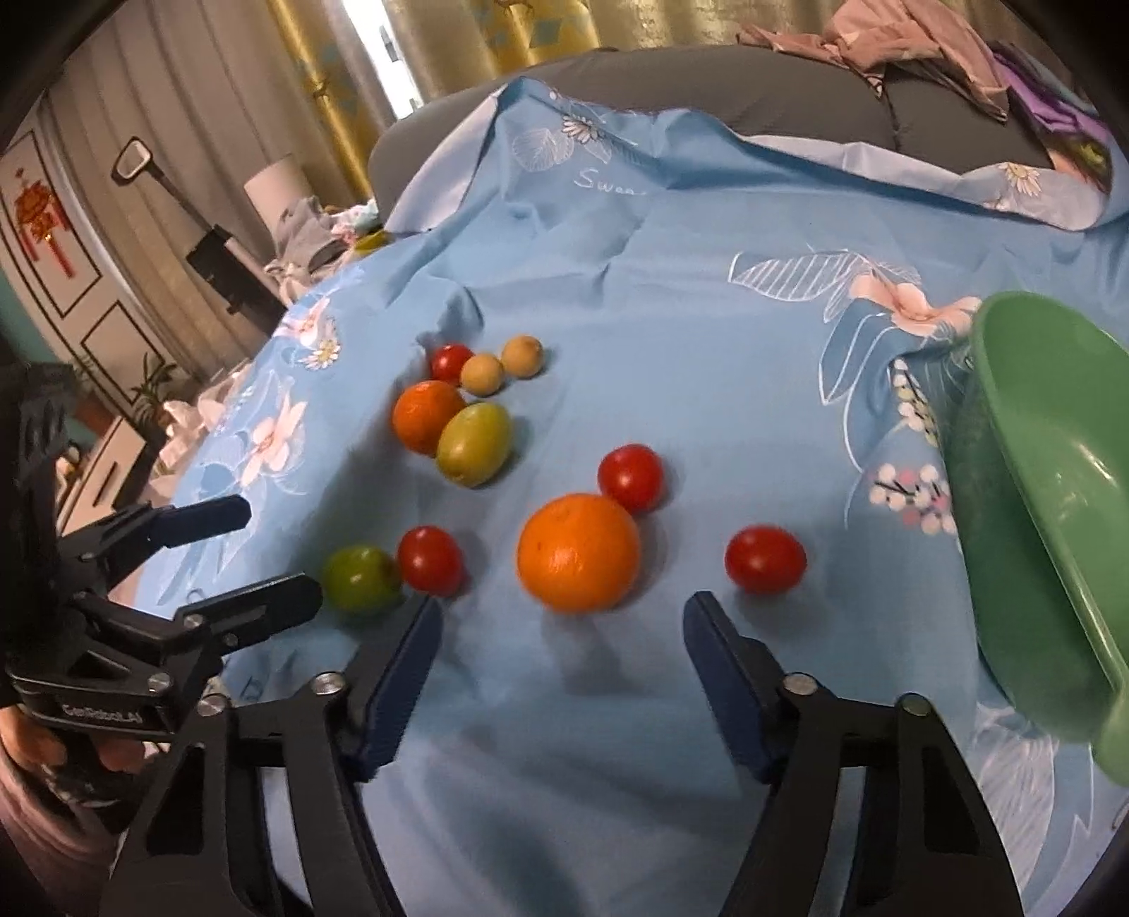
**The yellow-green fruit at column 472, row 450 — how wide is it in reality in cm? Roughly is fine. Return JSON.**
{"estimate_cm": 3}

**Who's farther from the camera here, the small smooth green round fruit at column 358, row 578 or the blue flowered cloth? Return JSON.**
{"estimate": "blue flowered cloth"}

